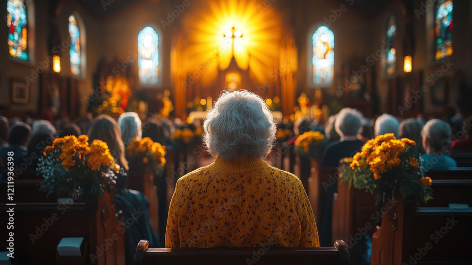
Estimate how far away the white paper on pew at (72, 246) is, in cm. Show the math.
Opposite edges: (56, 246), (81, 246)
Actual size: about 13.3 cm
Size in pixels = 81 - 56 = 25 px
Focal length: about 330 px
Distance = focal length * actual size / size in pixels = 330 * 13.3 / 25 = 175.6 cm
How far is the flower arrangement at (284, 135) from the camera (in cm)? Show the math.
Opposite edges: (275, 134), (291, 134)
Actual size: about 29.7 cm
Size in pixels = 291 - 275 = 16 px
Distance = focal length * actual size / size in pixels = 330 * 29.7 / 16 = 612.6 cm
